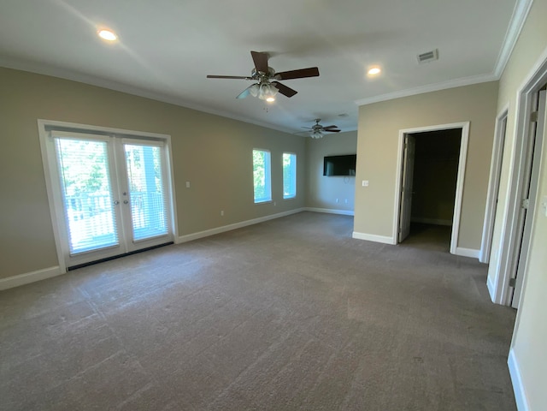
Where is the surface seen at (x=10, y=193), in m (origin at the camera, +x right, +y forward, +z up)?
(-3.25, 2.86, 0.14)

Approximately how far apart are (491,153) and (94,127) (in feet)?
19.6

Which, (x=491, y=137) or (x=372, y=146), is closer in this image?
(x=491, y=137)

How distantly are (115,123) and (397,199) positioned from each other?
5.00 m

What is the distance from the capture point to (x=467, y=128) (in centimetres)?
362

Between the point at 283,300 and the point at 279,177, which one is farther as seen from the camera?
the point at 279,177

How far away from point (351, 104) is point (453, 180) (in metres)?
3.56

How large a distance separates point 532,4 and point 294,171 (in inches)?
245

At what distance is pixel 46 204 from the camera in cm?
312

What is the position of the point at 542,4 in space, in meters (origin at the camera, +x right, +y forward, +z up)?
(1.95, 1.67, 1.45)

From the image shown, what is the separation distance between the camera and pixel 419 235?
5.08m

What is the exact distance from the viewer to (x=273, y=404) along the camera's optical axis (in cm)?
141

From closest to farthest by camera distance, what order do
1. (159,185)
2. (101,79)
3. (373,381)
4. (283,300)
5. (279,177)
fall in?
(373,381) → (283,300) → (101,79) → (159,185) → (279,177)

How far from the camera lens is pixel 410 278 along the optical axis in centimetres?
304

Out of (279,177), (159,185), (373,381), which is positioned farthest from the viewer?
(279,177)

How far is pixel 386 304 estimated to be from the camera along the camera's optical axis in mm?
2457

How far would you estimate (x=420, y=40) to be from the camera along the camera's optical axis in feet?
8.05

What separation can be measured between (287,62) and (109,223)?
11.9 feet

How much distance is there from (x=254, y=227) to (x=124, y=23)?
457 centimetres

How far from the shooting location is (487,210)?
354 centimetres

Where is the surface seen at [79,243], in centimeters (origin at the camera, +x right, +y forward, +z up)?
(-291, 348, -57)

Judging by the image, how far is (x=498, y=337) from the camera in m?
1.94

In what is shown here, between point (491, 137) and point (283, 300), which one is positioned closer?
point (283, 300)
